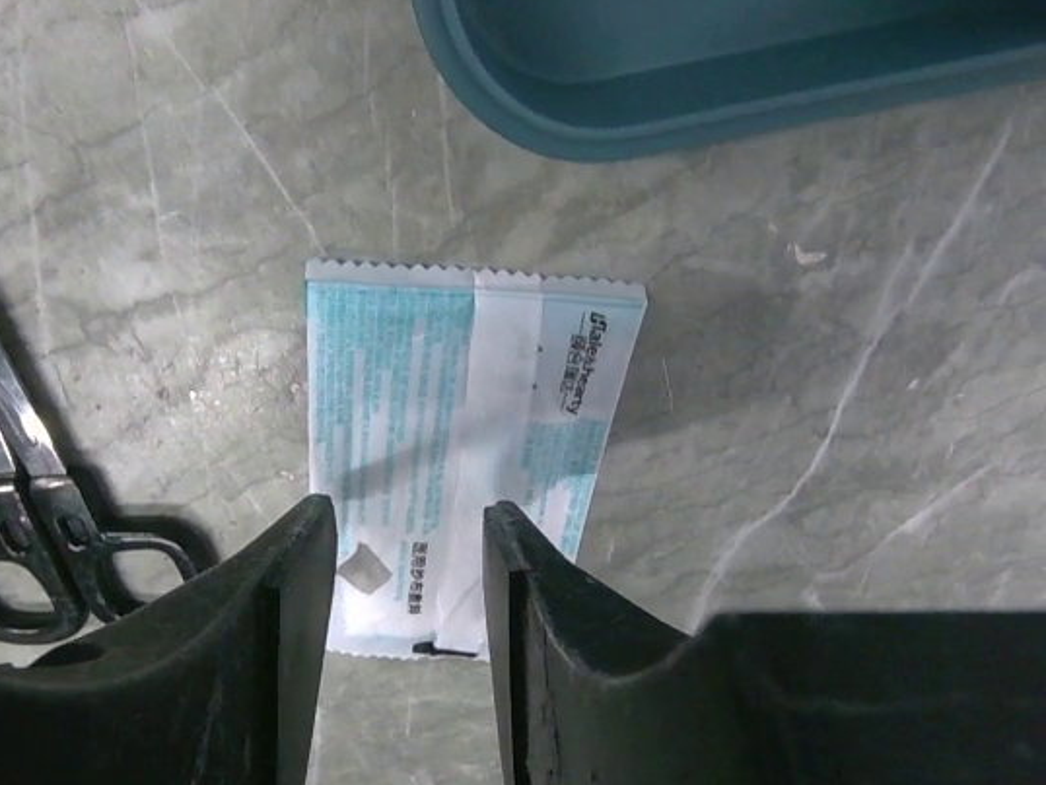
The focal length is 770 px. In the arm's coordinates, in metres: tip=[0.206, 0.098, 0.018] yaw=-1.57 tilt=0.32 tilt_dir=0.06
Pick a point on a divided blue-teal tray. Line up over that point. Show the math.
Divided blue-teal tray: pixel (586, 59)
Spot straight below the gripper: (424, 473)
Gap right in the image ~ 0.025 m
Gap up in the image ~ 0.079 m
Image right, in the arm's axes = (cos(yaw), sin(yaw)) = (cos(-1.57), sin(-1.57)) = (0.001, -1.000)
Image up, in the arm's axes = (-sin(yaw), cos(yaw)) = (1.000, 0.001)
Move = gap right * image right + gap up * image up = 0.025 * (0.001, -1.000) + 0.079 * (1.000, 0.001) = (0.079, -0.025) m
New position = tip + move = (0.206, 0.098) + (0.079, -0.025) = (0.285, 0.073) m
Distance to move = sqrt(0.079**2 + (-0.025)**2) = 0.083 m
Lined up before moving (within 0.02 m)? 0.083 >= 0.02, so no
